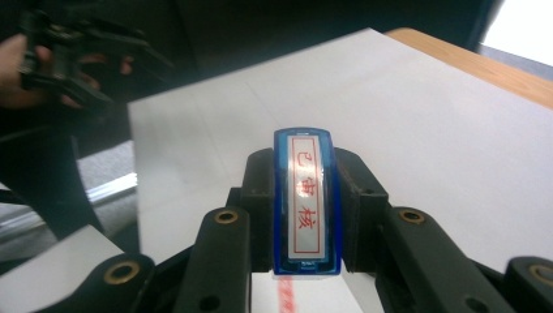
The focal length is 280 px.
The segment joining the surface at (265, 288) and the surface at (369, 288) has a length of 8.5 cm.
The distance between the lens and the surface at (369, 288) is 22.6 cm.
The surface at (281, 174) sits 8.8 cm from the camera.
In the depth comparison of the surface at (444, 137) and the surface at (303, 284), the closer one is the surface at (303, 284).
